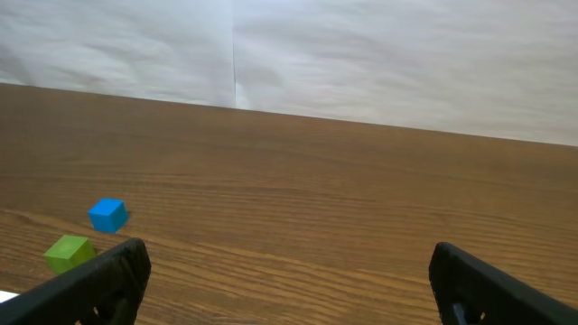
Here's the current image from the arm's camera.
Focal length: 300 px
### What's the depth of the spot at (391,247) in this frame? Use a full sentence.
In this image, the depth of the spot at (391,247) is roughly 33.5 cm.

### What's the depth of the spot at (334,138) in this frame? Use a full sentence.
In this image, the depth of the spot at (334,138) is roughly 55.8 cm.

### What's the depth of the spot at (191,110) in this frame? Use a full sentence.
In this image, the depth of the spot at (191,110) is roughly 64.0 cm.

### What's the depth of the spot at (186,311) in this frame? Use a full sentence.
In this image, the depth of the spot at (186,311) is roughly 25.8 cm.

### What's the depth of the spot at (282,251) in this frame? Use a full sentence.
In this image, the depth of the spot at (282,251) is roughly 32.3 cm.

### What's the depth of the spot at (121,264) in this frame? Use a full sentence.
In this image, the depth of the spot at (121,264) is roughly 8.5 cm.

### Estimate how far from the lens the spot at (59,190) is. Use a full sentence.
The photo places the spot at (59,190) at a depth of 39.2 cm.

